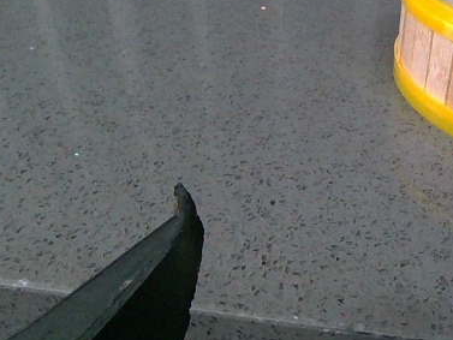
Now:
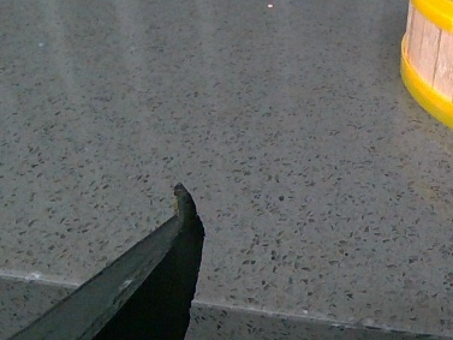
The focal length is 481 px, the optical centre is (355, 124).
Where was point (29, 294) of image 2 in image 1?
[17, 302]
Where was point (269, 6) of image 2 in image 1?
[262, 8]
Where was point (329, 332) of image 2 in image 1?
[320, 337]
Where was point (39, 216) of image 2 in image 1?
[27, 223]
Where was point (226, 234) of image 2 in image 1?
[216, 239]
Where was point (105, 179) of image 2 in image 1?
[94, 184]
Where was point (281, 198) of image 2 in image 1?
[272, 203]
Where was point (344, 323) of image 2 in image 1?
[334, 329]
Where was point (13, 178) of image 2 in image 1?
[2, 184]
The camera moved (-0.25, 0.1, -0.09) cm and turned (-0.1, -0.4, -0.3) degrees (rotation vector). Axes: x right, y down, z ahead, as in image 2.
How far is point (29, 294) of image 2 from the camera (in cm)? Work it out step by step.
In image 1: (17, 302)
Lens distortion: small
With the camera's turn undone = (17, 302) rotated by (0.1, 0.4, 0.3) degrees = (21, 298)
Parallax in x = 21 - 29 = -8 px, too small to triangulate
Estimated depth ≈ 17.2 cm
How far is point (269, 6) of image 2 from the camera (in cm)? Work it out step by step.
In image 1: (262, 8)
Lens distortion: small
With the camera's turn undone = (262, 8) rotated by (0.1, 0.4, 0.3) degrees = (266, 7)
Parallax in x = 266 - 269 = -3 px, too small to triangulate
Estimated depth ≈ 42.7 cm
